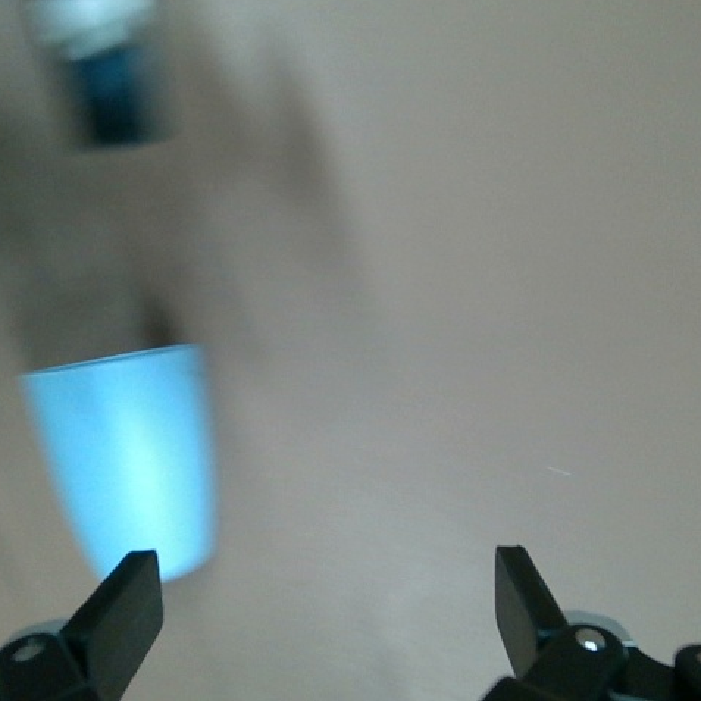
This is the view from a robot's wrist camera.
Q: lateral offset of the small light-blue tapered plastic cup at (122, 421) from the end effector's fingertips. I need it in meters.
left: 0.103m
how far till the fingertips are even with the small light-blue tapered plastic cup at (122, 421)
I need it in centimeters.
10.6cm
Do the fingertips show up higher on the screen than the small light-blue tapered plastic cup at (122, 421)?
no
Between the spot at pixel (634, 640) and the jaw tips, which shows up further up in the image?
the jaw tips
